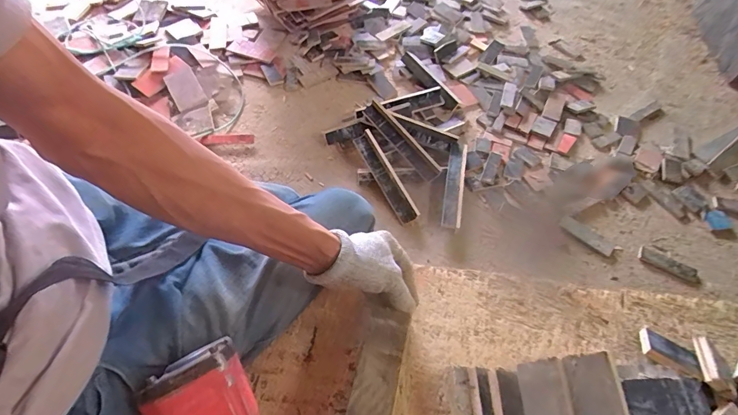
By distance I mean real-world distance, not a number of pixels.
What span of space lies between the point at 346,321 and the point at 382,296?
0.075m

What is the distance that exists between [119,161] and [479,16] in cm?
220.2

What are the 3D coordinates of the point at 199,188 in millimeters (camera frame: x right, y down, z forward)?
(-154, -18, 355)

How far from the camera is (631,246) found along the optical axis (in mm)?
1342

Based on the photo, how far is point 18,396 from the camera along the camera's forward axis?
0.294 metres

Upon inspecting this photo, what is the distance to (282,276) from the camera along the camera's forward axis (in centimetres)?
48.2

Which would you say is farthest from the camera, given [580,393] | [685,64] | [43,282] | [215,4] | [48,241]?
[215,4]

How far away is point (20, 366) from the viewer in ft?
0.977

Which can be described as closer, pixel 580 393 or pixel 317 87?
pixel 580 393

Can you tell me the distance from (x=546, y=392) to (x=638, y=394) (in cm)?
7.9

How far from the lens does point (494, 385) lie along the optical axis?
1.442 ft

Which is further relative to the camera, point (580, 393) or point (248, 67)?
point (248, 67)

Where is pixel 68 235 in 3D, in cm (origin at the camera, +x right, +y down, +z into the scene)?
(-28.1, 2.7, 36.1)

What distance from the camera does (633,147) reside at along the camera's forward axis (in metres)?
1.584

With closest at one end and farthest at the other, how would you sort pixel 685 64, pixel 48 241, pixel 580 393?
1. pixel 48 241
2. pixel 580 393
3. pixel 685 64

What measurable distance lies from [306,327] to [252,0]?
2421 millimetres

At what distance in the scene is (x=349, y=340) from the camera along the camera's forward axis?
0.519 metres

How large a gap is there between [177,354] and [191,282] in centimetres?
7.7

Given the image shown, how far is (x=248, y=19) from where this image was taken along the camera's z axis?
213.4 centimetres

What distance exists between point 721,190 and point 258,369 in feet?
5.619

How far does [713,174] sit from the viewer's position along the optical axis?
148.7 cm

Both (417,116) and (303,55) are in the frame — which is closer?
(417,116)

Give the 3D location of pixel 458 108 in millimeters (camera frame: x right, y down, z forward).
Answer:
(398, -439, 1763)
